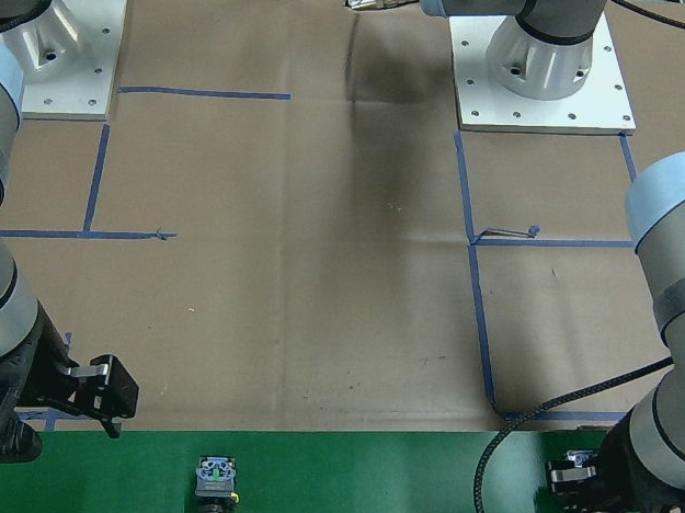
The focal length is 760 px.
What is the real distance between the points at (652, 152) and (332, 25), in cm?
50.4
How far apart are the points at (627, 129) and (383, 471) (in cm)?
64.2
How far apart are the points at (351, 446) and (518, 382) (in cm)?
23.8
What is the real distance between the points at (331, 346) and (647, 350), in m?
0.380
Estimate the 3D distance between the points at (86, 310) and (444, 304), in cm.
43.2
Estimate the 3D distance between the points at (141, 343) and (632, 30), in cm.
90.1
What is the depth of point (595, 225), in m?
1.008
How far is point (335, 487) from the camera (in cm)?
74.9
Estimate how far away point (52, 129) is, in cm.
104.4
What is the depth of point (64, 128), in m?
1.044
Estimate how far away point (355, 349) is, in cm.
89.8
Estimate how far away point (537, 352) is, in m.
0.909
